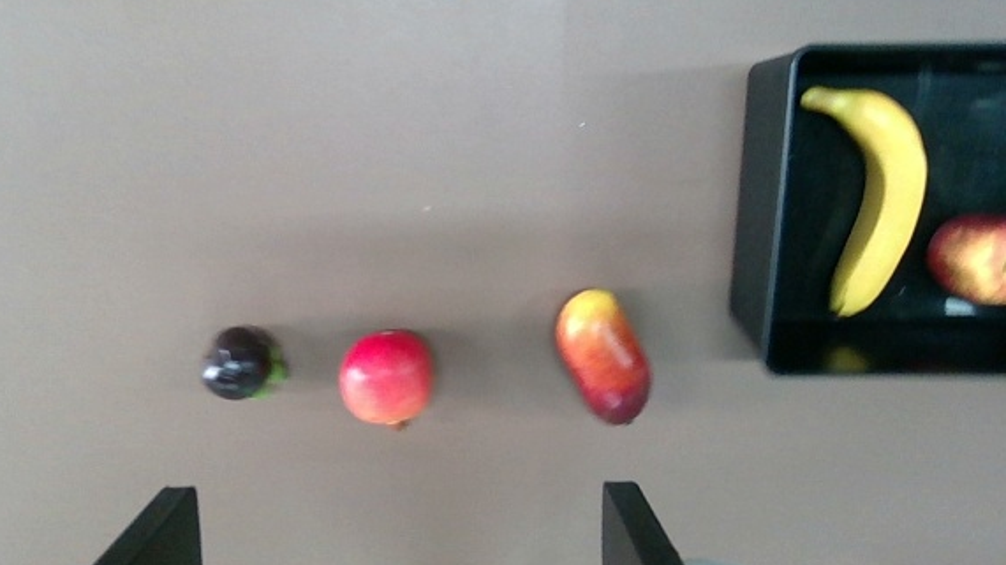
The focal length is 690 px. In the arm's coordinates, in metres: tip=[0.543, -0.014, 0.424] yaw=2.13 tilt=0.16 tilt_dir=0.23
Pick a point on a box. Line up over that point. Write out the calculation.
Box: at (763, 217)
Spot straight below the gripper: (461, 193)
Gap right in the image ≈ 0.231 m
Gap up in the image ≈ -0.010 m
Image right, in the arm's axes = (cos(yaw), sin(yaw)) = (cos(2.13), sin(2.13)) = (-0.531, 0.848)
Image up, in the arm's axes = (-sin(yaw), cos(yaw)) = (-0.848, -0.531)
Move = gap right × image right + gap up × image up = 0.231 × (-0.531, 0.848) + (-0.010) × (-0.848, -0.531) = (-0.114, 0.201) m
Goal = tip + move = (0.543, -0.014) + (-0.114, 0.201) = (0.429, 0.187) m
Distance to move = √((-0.114)² + 0.201²) = 0.231 m
Lined up before moving (within 0.02 m)? 0.231 ≥ 0.02, so no
